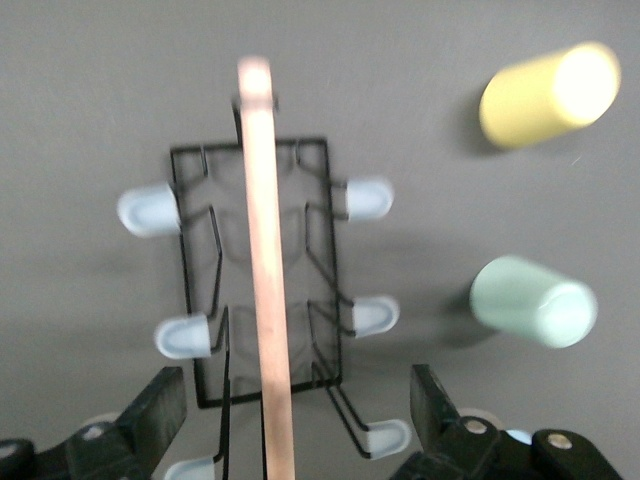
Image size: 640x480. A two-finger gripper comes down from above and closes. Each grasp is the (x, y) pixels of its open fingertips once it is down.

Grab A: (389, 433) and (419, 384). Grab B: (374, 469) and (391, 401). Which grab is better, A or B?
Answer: B

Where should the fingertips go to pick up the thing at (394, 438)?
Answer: [[370, 462], [382, 407]]

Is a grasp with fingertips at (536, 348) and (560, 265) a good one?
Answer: Yes

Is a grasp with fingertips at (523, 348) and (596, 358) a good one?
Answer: No

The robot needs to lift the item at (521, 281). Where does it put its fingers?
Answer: [[526, 344], [556, 266]]

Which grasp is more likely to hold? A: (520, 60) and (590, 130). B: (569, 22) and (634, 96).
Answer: A

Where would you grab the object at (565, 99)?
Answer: [[542, 45], [562, 145]]

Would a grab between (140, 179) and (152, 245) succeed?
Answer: Yes

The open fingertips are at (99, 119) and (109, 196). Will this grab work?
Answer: No

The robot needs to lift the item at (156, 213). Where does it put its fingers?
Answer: [[158, 174], [164, 247]]

